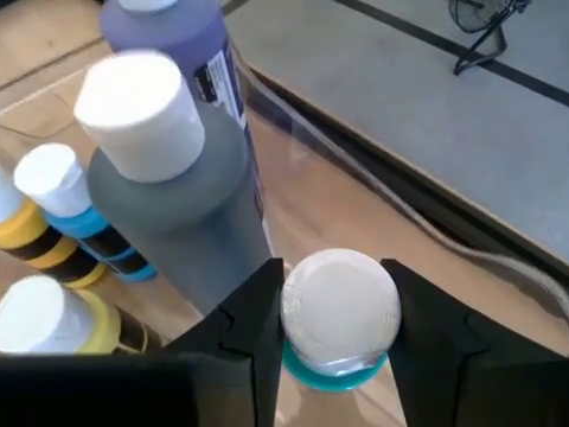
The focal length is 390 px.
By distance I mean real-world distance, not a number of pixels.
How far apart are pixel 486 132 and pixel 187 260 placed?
1.43 meters

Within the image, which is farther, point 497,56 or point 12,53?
point 497,56

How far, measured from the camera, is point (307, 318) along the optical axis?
0.270 feet

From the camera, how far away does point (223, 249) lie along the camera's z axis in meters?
0.13

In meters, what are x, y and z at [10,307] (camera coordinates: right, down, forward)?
(-0.095, 0.033, 0.137)

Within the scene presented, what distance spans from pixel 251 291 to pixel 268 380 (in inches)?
0.71

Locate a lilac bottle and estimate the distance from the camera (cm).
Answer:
(178, 43), 14.9 cm

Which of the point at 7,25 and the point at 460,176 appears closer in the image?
the point at 7,25

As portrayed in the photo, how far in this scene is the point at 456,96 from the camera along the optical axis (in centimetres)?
140.0

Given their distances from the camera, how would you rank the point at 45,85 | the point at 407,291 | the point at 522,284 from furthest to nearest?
the point at 45,85, the point at 522,284, the point at 407,291

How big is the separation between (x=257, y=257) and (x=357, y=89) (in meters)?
1.43

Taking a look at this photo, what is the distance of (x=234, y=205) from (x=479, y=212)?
0.18m

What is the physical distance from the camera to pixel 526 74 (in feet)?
4.68

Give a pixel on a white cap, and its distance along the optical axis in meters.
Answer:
(339, 301), 0.083 meters

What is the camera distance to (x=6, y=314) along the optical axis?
13.6cm

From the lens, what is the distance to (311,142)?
0.29 metres

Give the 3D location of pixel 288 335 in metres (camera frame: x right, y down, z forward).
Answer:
(0.001, 0.026, 0.083)

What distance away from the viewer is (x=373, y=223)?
0.25 m

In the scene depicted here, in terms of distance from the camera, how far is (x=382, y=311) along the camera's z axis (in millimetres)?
83
